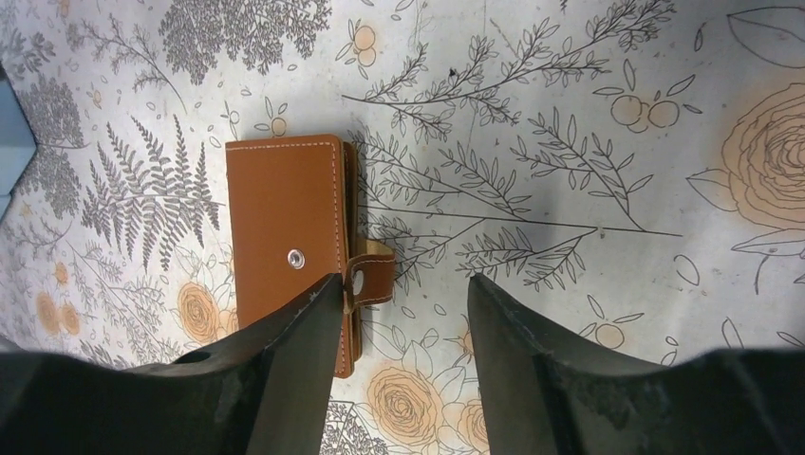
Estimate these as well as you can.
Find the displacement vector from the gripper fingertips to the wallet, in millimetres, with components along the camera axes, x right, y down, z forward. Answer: (-48, -43, 26)
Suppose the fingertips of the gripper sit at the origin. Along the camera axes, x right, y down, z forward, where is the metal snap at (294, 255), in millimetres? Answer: (-49, -8, 34)
